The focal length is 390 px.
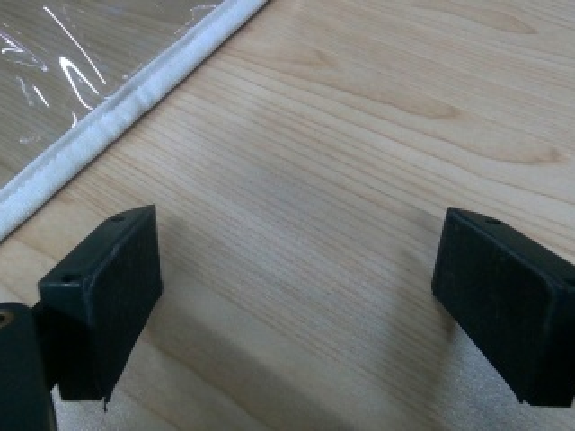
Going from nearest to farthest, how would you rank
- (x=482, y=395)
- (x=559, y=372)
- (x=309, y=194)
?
(x=559, y=372) < (x=482, y=395) < (x=309, y=194)

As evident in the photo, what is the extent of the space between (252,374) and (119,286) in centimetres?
4.2

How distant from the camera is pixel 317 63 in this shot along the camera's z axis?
0.147 meters

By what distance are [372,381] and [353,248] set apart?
0.115ft

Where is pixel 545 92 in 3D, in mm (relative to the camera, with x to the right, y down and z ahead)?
(92, -44, 146)

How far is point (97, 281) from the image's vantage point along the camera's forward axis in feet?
0.202

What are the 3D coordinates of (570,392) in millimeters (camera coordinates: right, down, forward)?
(46, 29, 68)

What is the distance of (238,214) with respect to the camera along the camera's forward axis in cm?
11.5

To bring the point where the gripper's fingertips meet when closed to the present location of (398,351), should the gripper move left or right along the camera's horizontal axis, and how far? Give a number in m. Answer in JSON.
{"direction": "right", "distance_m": 0.027}

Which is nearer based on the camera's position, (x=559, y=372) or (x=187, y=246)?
(x=559, y=372)

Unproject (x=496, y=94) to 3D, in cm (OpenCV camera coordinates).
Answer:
(7.4, -4.3, 14.4)

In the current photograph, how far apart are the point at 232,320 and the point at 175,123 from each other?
70 mm

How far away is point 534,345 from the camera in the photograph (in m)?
0.067

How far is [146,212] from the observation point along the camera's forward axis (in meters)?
0.085

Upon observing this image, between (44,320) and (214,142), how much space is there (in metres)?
0.080

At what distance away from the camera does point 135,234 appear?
0.251 feet

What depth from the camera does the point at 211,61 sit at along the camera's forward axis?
14.5 cm

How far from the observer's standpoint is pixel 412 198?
0.121 meters

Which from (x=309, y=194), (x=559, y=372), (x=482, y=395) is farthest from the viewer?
(x=309, y=194)

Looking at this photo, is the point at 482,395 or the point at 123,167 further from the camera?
the point at 123,167

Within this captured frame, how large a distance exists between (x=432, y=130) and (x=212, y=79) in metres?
0.079

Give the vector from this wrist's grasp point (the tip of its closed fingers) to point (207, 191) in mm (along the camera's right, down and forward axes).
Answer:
(-25, -14, 6)

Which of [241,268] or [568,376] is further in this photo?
[241,268]

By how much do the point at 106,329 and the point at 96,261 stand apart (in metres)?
0.012

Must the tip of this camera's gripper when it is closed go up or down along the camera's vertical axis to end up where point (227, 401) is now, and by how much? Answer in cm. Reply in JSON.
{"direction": "down", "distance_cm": 3.7}

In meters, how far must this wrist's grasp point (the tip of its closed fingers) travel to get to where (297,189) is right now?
0.017

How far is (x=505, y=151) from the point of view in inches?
5.20
